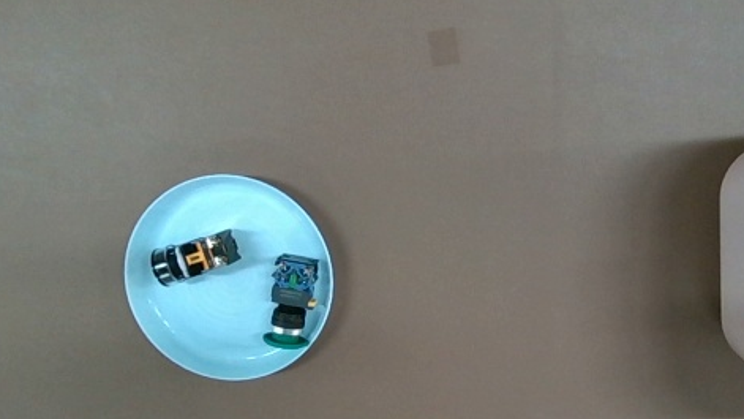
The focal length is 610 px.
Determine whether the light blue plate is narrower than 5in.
Nope.

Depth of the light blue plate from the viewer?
22in.

